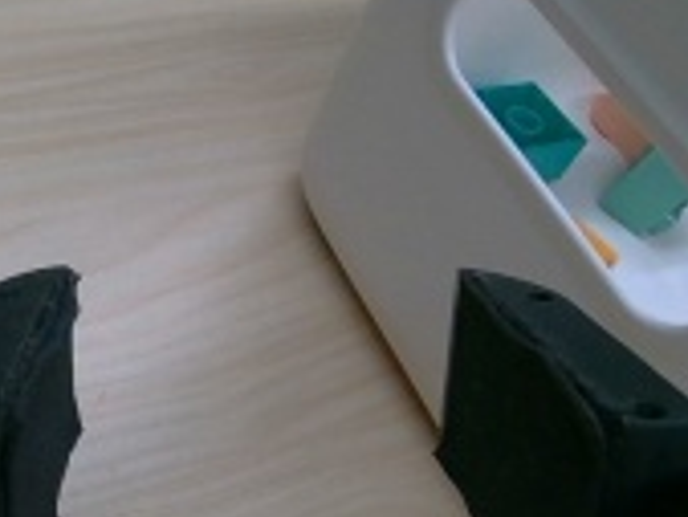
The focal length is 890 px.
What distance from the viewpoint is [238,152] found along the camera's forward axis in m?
0.295

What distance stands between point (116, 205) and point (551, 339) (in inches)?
7.77

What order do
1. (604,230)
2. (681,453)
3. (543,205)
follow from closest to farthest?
(681,453)
(543,205)
(604,230)

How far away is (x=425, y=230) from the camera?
0.234 metres

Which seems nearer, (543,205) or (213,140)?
(543,205)

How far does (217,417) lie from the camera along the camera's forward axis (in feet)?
0.773

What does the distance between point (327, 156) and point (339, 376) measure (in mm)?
64

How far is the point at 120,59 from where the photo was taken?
0.300m

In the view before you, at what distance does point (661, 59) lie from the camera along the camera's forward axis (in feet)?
0.559

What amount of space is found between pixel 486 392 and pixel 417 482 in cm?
16.1

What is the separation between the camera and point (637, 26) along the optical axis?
17.3 centimetres

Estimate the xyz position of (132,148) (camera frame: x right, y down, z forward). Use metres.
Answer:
(-0.069, -0.035, 0.279)

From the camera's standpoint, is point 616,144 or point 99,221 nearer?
point 99,221

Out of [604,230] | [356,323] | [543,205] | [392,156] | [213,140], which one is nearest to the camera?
[543,205]

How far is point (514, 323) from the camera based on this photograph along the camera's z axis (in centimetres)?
9.3

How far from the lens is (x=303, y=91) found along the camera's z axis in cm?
32.5

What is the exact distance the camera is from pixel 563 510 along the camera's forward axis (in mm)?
82

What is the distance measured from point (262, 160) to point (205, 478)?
4.58 inches

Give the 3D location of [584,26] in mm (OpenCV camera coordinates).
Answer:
(45, -44, 182)

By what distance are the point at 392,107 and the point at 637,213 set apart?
0.140m

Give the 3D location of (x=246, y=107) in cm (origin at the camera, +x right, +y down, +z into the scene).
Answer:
(-3.5, -5.2, 31.0)

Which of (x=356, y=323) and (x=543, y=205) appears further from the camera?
(x=356, y=323)

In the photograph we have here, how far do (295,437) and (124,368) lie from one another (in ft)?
0.165
